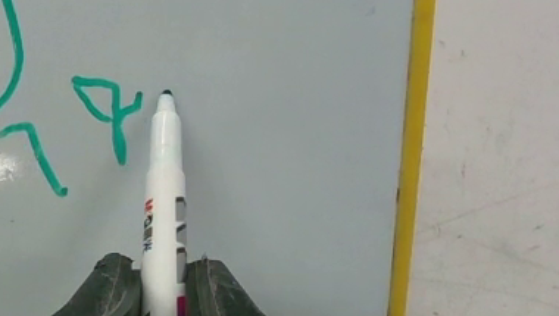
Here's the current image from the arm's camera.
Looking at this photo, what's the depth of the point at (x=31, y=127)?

6.6 inches

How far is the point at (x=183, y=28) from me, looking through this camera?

6.7 inches

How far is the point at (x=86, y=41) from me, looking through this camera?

6.5 inches

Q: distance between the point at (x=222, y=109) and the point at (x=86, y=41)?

1.7 inches

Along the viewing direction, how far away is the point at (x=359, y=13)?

7.2 inches

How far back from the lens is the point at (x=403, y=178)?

8.0 inches

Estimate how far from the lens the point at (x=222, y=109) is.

7.1 inches

